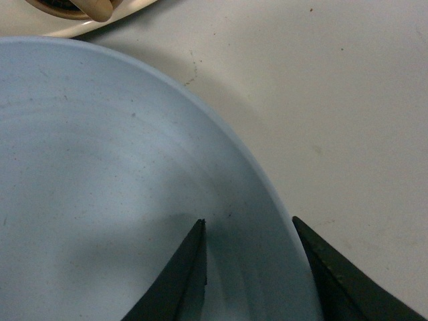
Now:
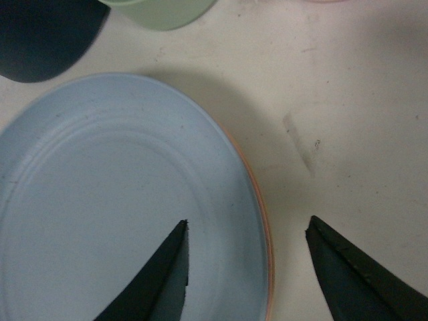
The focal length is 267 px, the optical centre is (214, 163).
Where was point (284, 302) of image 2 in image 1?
out of view
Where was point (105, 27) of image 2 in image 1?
out of view
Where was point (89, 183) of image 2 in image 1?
out of view
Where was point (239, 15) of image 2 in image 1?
out of view
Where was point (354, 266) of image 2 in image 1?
on the gripper
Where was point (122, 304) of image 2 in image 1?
on the gripper
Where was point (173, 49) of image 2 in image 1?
out of view
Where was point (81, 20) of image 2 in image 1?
out of view
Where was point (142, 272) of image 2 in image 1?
on the gripper
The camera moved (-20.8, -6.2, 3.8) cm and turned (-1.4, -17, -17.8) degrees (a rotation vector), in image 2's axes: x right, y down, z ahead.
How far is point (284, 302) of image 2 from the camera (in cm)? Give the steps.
Match in image 1: out of view, so can't triangulate
Estimated depth ≈ 14.7 cm
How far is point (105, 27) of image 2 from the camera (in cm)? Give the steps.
Match in image 1: out of view, so can't triangulate
Estimated depth ≈ 24.4 cm
